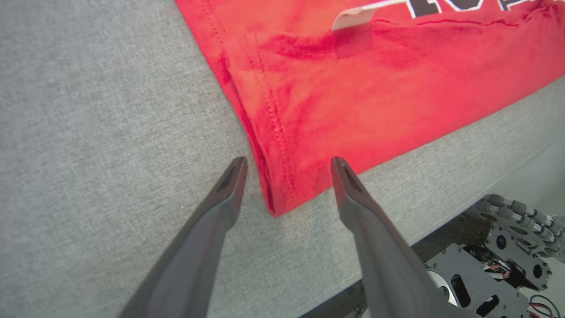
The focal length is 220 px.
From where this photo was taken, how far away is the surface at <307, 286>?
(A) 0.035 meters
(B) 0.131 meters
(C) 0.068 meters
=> (B)
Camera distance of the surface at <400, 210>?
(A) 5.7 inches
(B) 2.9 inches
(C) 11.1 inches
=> (A)
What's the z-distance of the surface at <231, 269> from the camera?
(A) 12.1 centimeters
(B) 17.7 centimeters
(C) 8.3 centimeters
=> (A)
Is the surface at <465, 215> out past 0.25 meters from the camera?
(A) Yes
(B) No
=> (B)
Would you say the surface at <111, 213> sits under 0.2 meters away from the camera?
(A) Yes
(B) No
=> (A)
